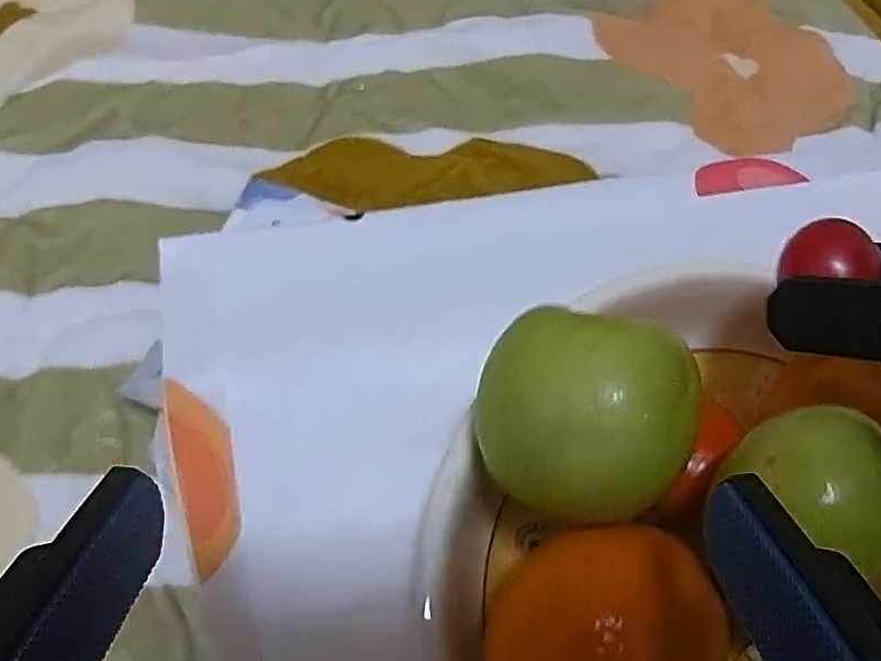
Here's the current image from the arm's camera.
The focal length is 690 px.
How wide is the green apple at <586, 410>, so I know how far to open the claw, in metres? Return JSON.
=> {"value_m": 0.050}
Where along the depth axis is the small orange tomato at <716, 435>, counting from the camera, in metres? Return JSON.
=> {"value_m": 0.169}
